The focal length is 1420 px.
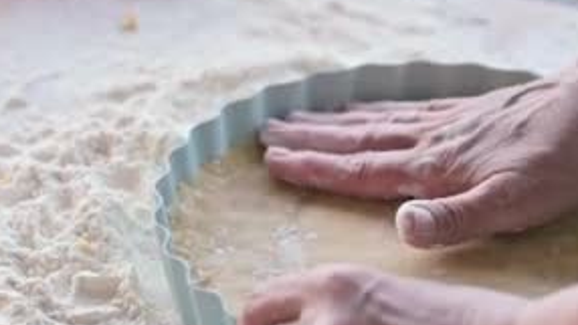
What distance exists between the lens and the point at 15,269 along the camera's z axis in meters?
0.97

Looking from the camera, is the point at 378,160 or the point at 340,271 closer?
the point at 340,271

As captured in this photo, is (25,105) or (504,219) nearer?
(504,219)

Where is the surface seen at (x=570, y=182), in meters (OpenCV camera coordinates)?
(0.19, 0.01, 0.96)

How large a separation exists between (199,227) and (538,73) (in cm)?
37

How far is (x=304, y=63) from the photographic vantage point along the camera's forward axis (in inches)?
48.4

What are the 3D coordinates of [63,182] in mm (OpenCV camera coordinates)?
(-167, 15, 1059)

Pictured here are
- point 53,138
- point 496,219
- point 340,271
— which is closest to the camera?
point 340,271

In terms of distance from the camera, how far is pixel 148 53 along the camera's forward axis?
48.7 inches

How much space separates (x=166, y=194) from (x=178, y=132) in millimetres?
148

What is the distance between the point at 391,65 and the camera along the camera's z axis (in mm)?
1120

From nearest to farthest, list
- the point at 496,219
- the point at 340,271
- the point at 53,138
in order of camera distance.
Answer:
the point at 340,271
the point at 496,219
the point at 53,138

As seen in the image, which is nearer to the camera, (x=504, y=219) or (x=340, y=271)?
(x=340, y=271)

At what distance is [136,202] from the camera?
1044 mm

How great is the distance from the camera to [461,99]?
3.49ft

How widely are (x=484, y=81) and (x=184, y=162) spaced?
0.26 metres

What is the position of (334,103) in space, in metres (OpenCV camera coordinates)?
(0.04, -0.05, 1.13)

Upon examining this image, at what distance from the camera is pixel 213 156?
105cm

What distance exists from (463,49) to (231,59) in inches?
8.3

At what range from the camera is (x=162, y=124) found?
1135 millimetres

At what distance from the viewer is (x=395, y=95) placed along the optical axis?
44.6 inches

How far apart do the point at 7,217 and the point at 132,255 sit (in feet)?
0.33

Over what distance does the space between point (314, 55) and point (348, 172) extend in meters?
0.25
